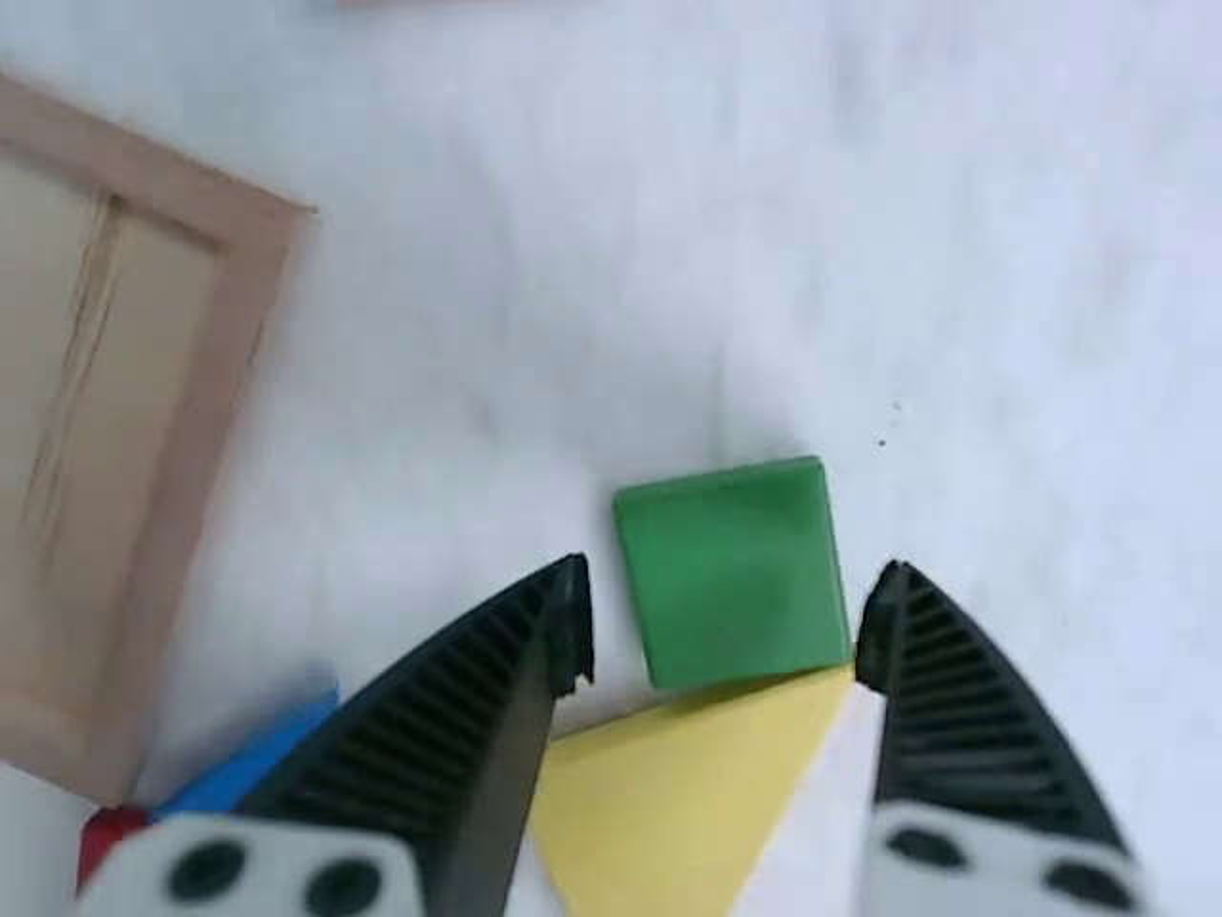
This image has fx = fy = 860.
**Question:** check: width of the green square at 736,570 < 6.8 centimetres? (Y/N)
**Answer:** Y.

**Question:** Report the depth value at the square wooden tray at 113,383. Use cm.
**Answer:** That's 15.8 centimetres.

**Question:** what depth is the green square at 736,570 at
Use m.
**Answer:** Somewhere near 0.151 metres.

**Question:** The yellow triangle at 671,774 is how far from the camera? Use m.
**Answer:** Maybe 0.159 metres.

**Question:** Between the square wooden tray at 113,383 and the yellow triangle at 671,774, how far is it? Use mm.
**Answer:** Close to 125 millimetres.

